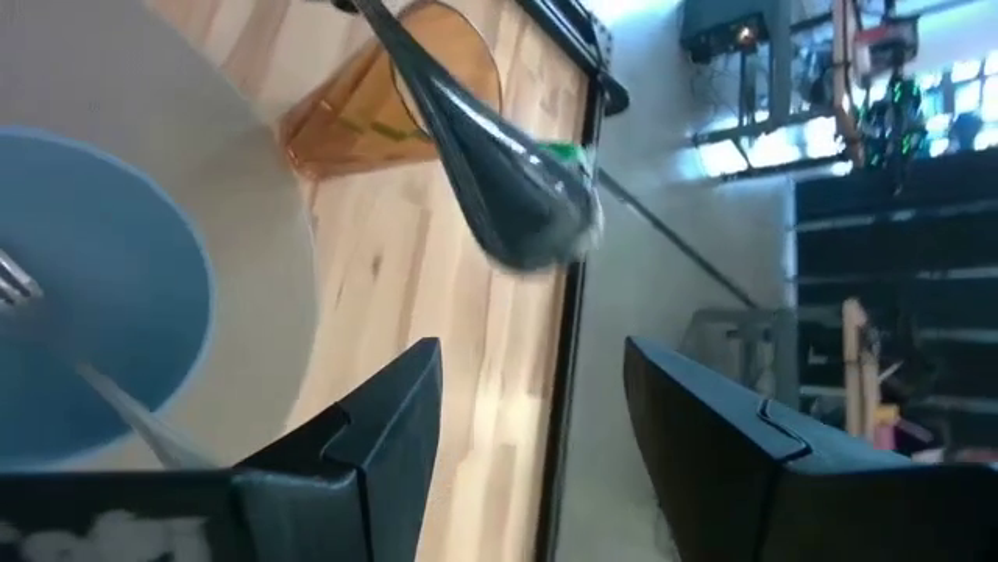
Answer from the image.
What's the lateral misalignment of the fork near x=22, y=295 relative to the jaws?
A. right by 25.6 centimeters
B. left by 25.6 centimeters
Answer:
B
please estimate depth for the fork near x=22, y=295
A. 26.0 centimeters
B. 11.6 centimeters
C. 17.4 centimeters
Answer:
A
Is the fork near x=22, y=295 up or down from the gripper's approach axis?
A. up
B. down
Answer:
B
